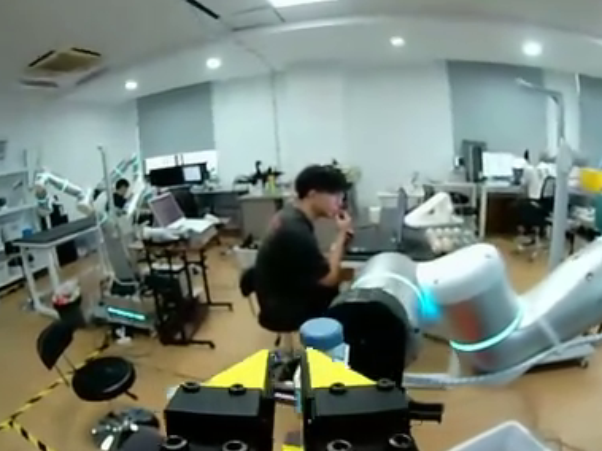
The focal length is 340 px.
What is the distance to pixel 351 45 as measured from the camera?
368.9 cm

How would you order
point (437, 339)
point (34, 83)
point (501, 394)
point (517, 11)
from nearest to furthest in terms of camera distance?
point (501, 394) → point (437, 339) → point (517, 11) → point (34, 83)

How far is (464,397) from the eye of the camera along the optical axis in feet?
4.738

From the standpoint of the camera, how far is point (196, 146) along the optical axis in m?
5.337

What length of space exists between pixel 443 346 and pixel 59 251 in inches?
186.66

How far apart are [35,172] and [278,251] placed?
4.191 meters

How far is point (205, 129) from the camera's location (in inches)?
205.86

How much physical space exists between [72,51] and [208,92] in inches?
104.20

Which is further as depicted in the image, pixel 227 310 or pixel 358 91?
pixel 358 91

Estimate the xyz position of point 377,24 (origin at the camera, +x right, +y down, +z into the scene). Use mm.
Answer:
(803, -2054, 2961)

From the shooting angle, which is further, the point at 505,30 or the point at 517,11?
the point at 505,30

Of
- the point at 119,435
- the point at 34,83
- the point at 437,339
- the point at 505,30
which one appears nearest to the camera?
the point at 119,435

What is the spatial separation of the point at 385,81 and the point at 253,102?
2.026m

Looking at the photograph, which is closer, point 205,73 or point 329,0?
point 329,0

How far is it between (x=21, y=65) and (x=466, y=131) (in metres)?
5.833

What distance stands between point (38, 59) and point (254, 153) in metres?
3.448

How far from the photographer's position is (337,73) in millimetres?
4501

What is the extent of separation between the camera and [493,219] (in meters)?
4.434

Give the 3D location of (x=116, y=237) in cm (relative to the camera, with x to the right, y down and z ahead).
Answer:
(-143.0, 9.3, 235.2)

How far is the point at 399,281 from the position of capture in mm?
384

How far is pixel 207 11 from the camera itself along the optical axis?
2551 millimetres

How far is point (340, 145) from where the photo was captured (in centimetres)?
475.4

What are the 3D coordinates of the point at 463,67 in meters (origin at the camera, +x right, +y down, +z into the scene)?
(2.428, -2.333, 4.207)
